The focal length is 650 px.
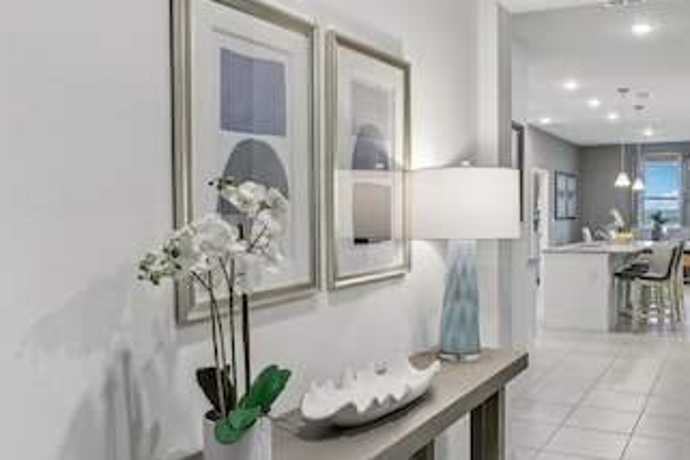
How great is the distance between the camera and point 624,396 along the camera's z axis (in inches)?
168

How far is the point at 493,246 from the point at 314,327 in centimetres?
129

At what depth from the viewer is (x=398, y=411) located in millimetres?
1844

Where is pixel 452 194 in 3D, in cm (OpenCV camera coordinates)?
(40, -13, 230)

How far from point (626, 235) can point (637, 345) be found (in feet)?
9.66

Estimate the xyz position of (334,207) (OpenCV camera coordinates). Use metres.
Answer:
(-0.02, -0.07, 2.12)

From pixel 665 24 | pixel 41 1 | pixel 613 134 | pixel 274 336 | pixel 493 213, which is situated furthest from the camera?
pixel 613 134

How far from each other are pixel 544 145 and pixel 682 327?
464 centimetres

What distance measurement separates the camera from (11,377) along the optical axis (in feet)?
4.35

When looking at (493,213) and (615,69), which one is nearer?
(493,213)

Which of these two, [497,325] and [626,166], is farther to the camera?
[626,166]

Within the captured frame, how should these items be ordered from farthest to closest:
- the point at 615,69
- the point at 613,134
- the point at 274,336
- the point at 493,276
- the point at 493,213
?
the point at 613,134 > the point at 615,69 > the point at 493,276 > the point at 493,213 > the point at 274,336

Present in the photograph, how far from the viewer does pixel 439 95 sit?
2750 mm

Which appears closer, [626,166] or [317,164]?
[317,164]

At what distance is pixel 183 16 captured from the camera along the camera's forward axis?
1602 millimetres

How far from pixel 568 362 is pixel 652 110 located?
452 cm

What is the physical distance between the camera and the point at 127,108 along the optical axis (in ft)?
4.96

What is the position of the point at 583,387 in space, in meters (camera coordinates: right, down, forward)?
(1.75, 1.16, 4.53)

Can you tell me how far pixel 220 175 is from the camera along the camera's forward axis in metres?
1.71

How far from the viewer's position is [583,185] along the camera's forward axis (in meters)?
12.5

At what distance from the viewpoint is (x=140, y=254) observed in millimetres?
1532

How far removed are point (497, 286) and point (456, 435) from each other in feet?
2.33

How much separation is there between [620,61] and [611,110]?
115 inches
